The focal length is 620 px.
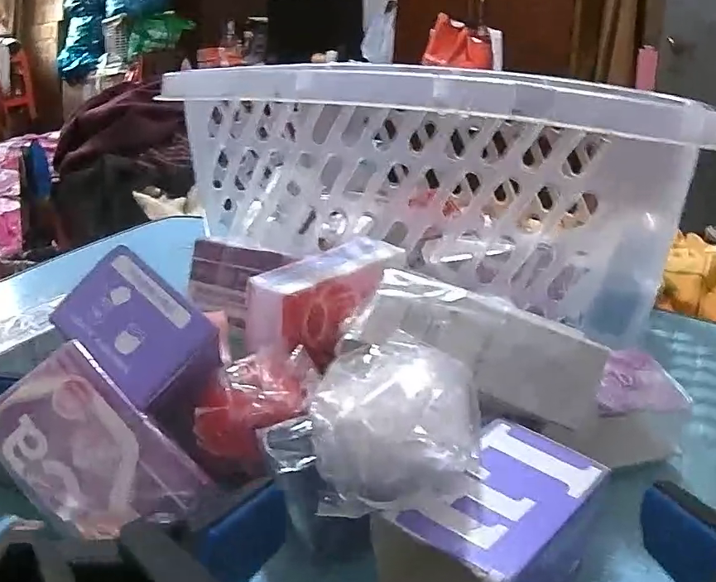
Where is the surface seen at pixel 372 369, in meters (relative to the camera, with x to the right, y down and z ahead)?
(0.003, 0.020, 0.158)

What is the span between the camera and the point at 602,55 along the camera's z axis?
2.399 meters

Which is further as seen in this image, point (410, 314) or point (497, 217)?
point (497, 217)

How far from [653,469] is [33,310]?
0.918 ft

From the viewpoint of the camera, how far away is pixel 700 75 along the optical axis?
222.2 cm

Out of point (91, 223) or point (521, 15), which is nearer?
point (91, 223)

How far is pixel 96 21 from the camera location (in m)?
2.982

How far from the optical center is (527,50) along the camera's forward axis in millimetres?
2286

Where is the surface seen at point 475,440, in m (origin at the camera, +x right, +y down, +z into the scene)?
(0.028, 0.036, 0.145)

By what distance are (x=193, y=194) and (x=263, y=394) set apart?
3.419 feet

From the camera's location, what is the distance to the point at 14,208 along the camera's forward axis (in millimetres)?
1316

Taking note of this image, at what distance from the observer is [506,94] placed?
0.715 feet

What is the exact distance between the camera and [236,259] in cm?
28.8

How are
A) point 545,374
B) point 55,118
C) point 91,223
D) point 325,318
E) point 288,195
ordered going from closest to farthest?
point 545,374
point 325,318
point 288,195
point 91,223
point 55,118

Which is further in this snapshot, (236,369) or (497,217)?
(497,217)

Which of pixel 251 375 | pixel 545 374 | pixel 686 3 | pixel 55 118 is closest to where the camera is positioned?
pixel 545 374

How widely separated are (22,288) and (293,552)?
30.9 centimetres

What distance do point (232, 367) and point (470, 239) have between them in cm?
11.8

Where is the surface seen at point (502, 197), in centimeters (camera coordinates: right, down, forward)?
(5.8, -3.9, 24.9)

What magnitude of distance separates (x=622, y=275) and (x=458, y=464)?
0.143 metres

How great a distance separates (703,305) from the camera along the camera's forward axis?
0.923 meters

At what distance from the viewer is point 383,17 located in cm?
291.0

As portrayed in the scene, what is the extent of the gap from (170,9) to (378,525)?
3.528 m
